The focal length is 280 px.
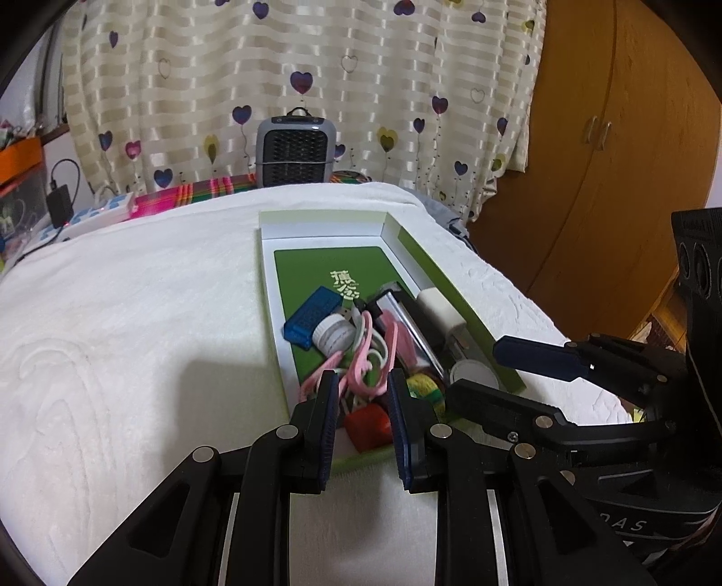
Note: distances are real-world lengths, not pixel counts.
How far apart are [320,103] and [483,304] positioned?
0.640 m

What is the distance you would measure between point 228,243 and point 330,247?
11.2 cm

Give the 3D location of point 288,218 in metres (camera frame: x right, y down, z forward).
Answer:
(-0.073, -0.089, 0.267)

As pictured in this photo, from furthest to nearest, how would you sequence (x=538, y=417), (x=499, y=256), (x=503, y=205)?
(x=499, y=256), (x=503, y=205), (x=538, y=417)

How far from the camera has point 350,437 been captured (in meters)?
0.134

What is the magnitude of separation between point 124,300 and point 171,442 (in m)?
0.150

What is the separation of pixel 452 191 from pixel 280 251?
2.604ft

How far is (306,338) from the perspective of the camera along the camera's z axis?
0.182m

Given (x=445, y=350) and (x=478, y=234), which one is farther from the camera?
(x=478, y=234)

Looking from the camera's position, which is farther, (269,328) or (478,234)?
(478,234)

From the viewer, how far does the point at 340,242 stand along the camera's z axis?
298 mm

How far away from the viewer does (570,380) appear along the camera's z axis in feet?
0.390

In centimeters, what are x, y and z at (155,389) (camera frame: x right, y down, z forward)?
(-13.9, 5.7, 14.4)

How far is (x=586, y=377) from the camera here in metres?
0.112

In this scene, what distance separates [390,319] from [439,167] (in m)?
0.870

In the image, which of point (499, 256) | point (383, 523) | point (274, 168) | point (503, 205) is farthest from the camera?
point (499, 256)

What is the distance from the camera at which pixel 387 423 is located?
133 millimetres

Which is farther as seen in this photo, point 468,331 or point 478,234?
point 478,234

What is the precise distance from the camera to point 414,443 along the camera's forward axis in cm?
7.2

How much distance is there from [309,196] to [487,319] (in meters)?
0.279

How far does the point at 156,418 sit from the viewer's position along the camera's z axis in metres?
0.131

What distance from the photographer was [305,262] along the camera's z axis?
0.262 metres

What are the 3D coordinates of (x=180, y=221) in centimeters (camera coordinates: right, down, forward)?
(-22.8, -10.7, 28.6)
